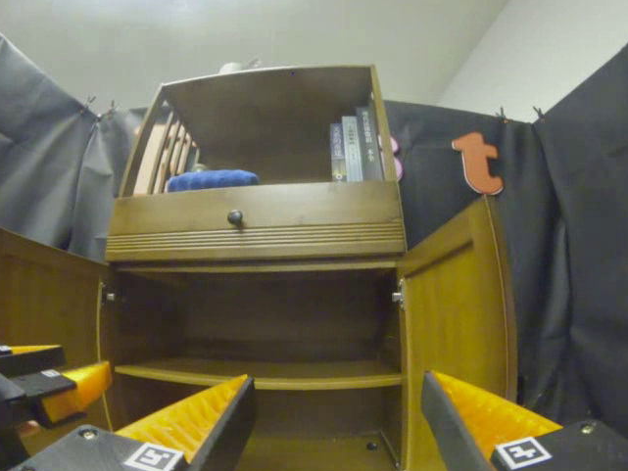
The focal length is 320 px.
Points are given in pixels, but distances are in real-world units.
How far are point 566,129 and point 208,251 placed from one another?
4.523ft

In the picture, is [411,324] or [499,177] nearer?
[411,324]

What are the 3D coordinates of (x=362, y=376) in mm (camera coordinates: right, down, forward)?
(84, 290, 511)

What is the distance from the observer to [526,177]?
1.00 metres

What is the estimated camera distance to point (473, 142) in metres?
1.06

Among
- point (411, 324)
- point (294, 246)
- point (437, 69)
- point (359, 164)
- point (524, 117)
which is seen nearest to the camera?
point (411, 324)

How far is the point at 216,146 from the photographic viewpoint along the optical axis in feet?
3.35

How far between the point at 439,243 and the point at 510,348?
0.569ft

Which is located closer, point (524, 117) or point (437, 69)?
point (524, 117)

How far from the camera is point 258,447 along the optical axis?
0.65 metres

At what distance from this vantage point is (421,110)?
1108 millimetres

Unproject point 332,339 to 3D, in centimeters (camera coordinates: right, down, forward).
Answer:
(4.7, 31.6, 79.7)

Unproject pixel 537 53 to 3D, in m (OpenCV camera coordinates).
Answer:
(1.186, -1.166, 1.105)

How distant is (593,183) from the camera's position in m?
0.77

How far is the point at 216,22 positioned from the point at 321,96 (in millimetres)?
1633

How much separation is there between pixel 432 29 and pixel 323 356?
2414 mm

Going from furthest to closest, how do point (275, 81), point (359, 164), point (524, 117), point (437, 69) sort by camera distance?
point (437, 69) > point (524, 117) > point (275, 81) > point (359, 164)

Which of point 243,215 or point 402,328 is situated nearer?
point 402,328

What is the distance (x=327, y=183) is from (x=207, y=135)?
24.41 inches

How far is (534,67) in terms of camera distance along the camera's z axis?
45.13 inches

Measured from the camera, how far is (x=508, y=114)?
1.38 meters

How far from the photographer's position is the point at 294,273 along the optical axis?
1.789 ft

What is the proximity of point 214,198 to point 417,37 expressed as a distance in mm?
2216
